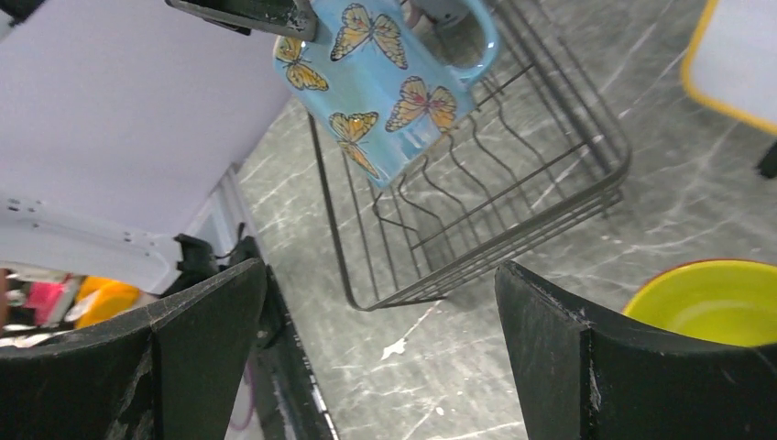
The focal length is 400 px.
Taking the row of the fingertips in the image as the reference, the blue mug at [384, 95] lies above it.
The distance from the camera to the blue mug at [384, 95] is 23.3 cm.
